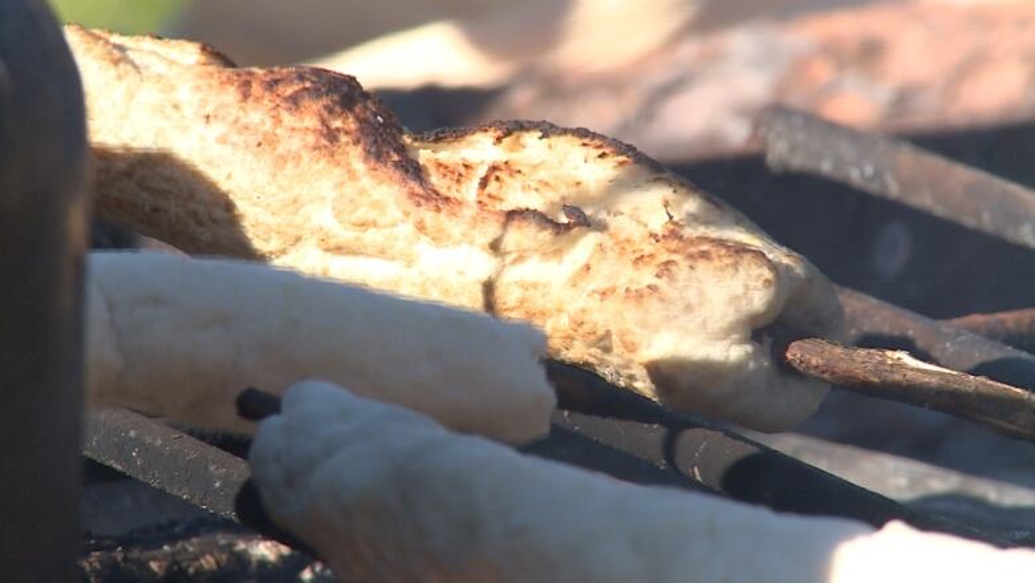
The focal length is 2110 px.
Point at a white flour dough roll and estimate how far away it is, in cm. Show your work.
Position in the image: (297, 340)
Endpoints: (86, 316), (544, 376)
Size in the image = √((544 - 86)² + (376 - 316)²) = 462 px
Actual size ≈ 9.2 cm
Depth = focal length × actual size / size in the image = 2110 × 9.2 / 462 = 42.0 cm
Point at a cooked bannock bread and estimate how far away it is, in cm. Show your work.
Position in the image: (454, 218)
Endpoints: (88, 96), (836, 335)
Size in the image = √((836 - 88)² + (335 - 96)²) = 785 px
Actual size ≈ 18.5 cm
Depth = focal length × actual size / size in the image = 2110 × 18.5 / 785 = 49.7 cm
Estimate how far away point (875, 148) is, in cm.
67.5
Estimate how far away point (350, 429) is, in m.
0.382
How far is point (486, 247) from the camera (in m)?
0.487
